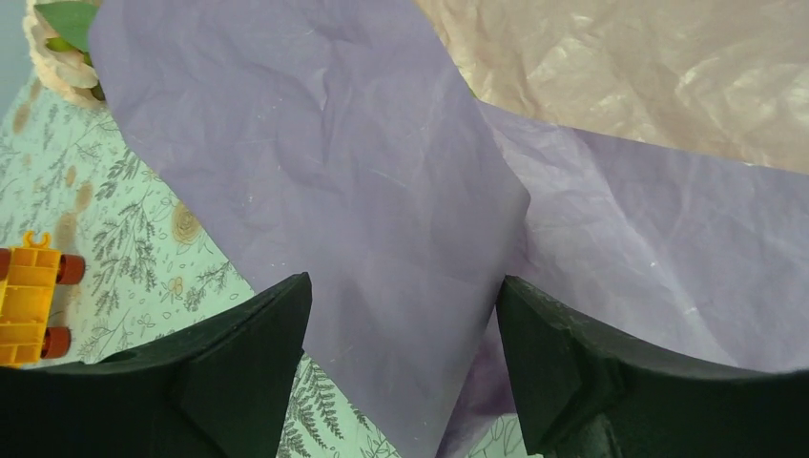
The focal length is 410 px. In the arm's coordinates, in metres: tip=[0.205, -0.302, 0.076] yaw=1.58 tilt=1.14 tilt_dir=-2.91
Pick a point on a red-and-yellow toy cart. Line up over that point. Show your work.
Red-and-yellow toy cart: at (34, 266)
Spot straight below the gripper: (421, 288)
Gap right in the picture ≈ -0.362 m
Gap up in the picture ≈ 0.032 m
Picture right, in the arm's axes = (cos(yaw), sin(yaw)) = (cos(1.58), sin(1.58)) = (-0.009, 1.000)
Picture up, in the arm's axes = (-sin(yaw), cos(yaw)) = (-1.000, -0.009)
Move = gap right × picture right + gap up × picture up = -0.362 × (-0.009, 1.000) + 0.032 × (-1.000, -0.009) = (-0.029, -0.362) m
Target = tip + move = (0.205, -0.302) + (-0.029, -0.362) = (0.176, -0.664) m
Distance to move = √((-0.029)² + (-0.362)²) = 0.363 m
Lined up to begin with (within 0.02 m)? 0.363 ≥ 0.02, so no
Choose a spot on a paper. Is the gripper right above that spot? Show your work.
Paper: at (296, 110)
Spot straight below the gripper: (421, 288)
Gap right in the picture ≈ -0.067 m
Gap up in the picture ≈ 0.093 m
Picture right, in the arm's axes = (cos(yaw), sin(yaw)) = (cos(1.58), sin(1.58)) = (-0.009, 1.000)
Picture up, in the arm's axes = (-sin(yaw), cos(yaw)) = (-1.000, -0.009)
Move = gap right × picture right + gap up × picture up = -0.067 × (-0.009, 1.000) + 0.093 × (-1.000, -0.009) = (-0.092, -0.068) m
Target = tip + move = (0.205, -0.302) + (-0.092, -0.068) = (0.113, -0.370) m
Distance to move = √((-0.092)² + (-0.068)²) = 0.114 m
Lined up (within 0.02 m)? 0.114 ≥ 0.02, so no
